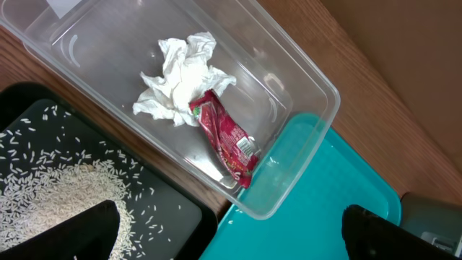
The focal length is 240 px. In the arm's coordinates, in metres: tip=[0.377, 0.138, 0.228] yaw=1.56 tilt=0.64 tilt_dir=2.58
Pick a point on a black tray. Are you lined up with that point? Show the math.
Black tray: at (166, 209)
Where the gripper would land, going straight down: (167, 169)
Gap right in the picture ≈ 0.000 m
Gap up in the picture ≈ -0.053 m
Picture right, in the arm's axes = (cos(yaw), sin(yaw)) = (cos(1.56), sin(1.56)) = (0.011, 1.000)
Picture up, in the arm's axes = (-sin(yaw), cos(yaw)) = (-1.000, 0.011)
Move = gap right × picture right + gap up × picture up = 0.000 × (0.011, 1.000) + (-0.053) × (-1.000, 0.011) = (0.053, -0.001) m
Target = tip + move = (0.377, 0.138) + (0.053, -0.001) = (0.430, 0.137) m
Distance to move = √(0.053² + (-0.001)²) = 0.053 m
Lined up (within 0.02 m)? 0.053 ≥ 0.02, so no
